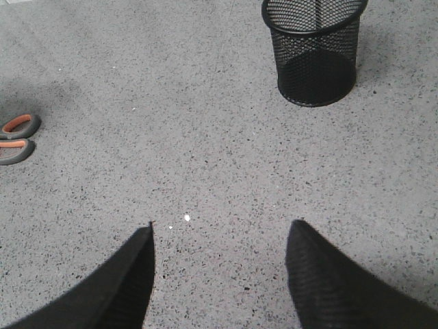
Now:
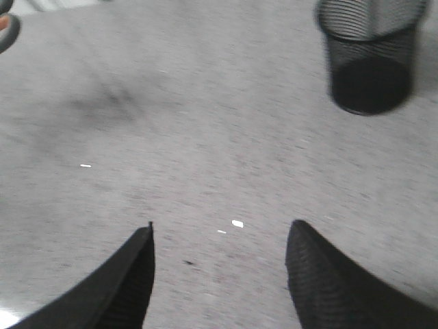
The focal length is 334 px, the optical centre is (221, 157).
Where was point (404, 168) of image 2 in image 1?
[345, 157]
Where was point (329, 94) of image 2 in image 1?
[277, 87]
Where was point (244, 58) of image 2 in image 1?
[196, 53]
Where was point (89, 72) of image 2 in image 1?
[37, 70]
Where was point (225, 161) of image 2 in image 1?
[176, 156]
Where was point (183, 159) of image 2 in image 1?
[133, 156]
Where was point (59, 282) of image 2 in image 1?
[1, 288]
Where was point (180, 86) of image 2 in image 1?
[131, 82]
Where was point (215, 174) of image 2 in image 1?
[166, 169]
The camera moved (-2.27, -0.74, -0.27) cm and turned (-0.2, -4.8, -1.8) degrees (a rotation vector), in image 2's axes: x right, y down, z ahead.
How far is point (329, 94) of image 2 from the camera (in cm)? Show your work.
Match in image 1: (277, 87)
Lens distortion: small
Without the rotation = (277, 87) rotated by (0.2, 4.8, 1.8) degrees = (309, 87)
Parallax in x = 309 − 329 = -20 px
Pixels from centre = 309 − 221 = 88 px
Depth = (focal length × move right − pixels from centre × move ahead) / parallax = (334 × (-2.27) − 88 × (-0.27)) / (-20) = (-758.18 − (-23.76)) / (-20) = -734.42 / (-20) = 36.7 cm
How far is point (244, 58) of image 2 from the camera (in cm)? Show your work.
Match in image 1: (196, 53)
Lens distortion: small
Without the rotation = (196, 53) rotated by (0.2, 4.8, 1.8) degrees = (227, 52)
Parallax in x = 227 − 244 = -17 px
Pixels from centre = 227 − 221 = 6 px
Depth = (focal length × move right − pixels from centre × move ahead) / parallax = (334 × (-2.27) − 6 × (-0.27)) / (-17) = (-758.18 − (-1.62)) / (-17) = -756.56 / (-17) = 44.5 cm
